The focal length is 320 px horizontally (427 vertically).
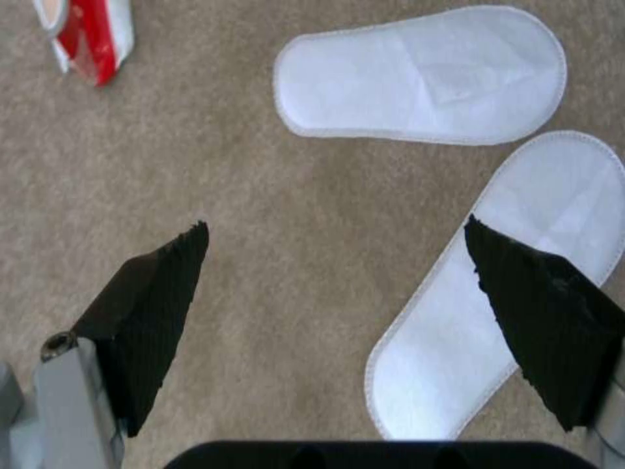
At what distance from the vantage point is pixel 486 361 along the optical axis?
0.280 meters

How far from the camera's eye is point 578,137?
0.974 ft

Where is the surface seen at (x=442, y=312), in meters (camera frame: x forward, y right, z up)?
(0.288, 0.117, -0.052)

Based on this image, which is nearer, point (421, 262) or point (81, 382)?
point (81, 382)

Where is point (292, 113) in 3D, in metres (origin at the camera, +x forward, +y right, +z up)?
(0.317, -0.021, 0.092)

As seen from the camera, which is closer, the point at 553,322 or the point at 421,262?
the point at 553,322

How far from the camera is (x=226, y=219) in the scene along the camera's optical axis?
316mm

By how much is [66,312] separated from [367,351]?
0.293 m

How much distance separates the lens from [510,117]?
0.994ft

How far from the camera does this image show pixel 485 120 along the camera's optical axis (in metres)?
0.304

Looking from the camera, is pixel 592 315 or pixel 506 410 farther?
pixel 506 410

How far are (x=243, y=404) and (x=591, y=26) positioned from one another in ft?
1.448

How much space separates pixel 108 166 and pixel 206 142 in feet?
0.337

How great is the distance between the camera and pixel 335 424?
29.2 cm

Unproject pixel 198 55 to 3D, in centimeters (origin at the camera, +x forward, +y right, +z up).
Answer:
(33.7, -12.3, 14.5)

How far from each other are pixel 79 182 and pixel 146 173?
0.229 ft

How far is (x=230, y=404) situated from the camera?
0.295 metres

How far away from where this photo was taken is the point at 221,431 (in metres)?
0.293

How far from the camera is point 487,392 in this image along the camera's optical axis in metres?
0.279

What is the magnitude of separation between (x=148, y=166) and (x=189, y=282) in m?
0.258

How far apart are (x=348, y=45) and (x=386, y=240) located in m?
0.154
